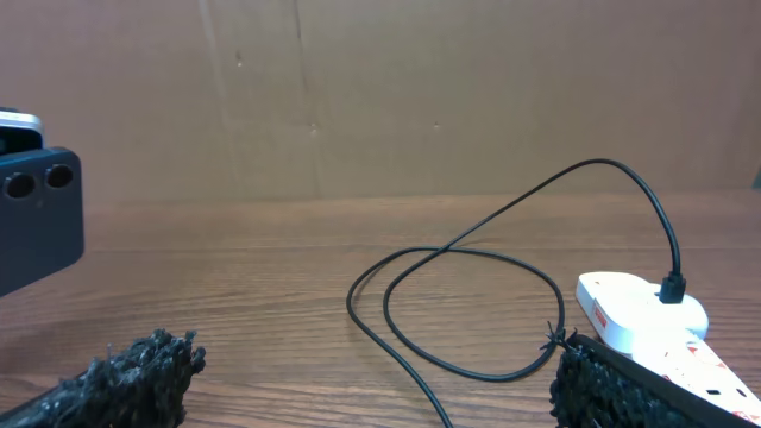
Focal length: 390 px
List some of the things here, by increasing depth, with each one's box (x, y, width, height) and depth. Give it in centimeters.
white power strip: [577, 272, 184, 154], 30.1 cm
black power cable: [346, 158, 339, 269], 30.5 cm

